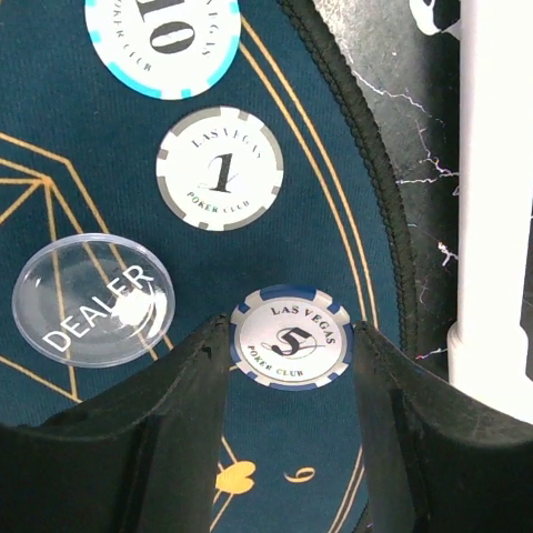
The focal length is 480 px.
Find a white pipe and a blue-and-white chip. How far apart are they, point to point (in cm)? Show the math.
White pipe: at (504, 27), depth ≈ 13.9 cm
Blue-and-white chip: at (163, 41), depth ≈ 13.0 cm
Offset in the image plane ≈ 9.7 cm
Depth offset = 13.9 - 13.0 = 0.9 cm
Total distance = √(offset in the image plane² + depth offset²) = √(9.7² + 0.9²) = 9.7 cm
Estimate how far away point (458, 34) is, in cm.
16.0
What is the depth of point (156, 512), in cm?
6.8
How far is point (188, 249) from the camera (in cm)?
16.4
